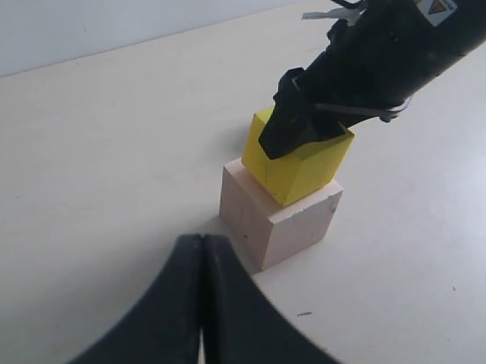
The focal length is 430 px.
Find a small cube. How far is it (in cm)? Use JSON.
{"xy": [275, 232], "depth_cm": 38.0}
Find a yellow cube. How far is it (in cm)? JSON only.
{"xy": [290, 177], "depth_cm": 34.3}
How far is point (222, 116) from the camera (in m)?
0.582
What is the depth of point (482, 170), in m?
0.530
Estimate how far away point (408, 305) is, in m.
0.405
